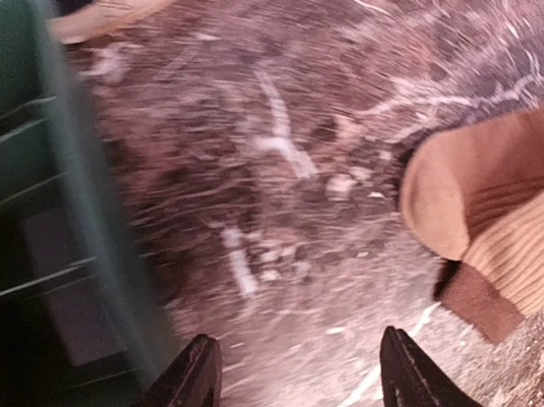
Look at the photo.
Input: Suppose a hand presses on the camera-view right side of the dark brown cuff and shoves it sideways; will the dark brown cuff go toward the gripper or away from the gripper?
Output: toward the gripper
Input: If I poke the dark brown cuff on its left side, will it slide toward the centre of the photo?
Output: no
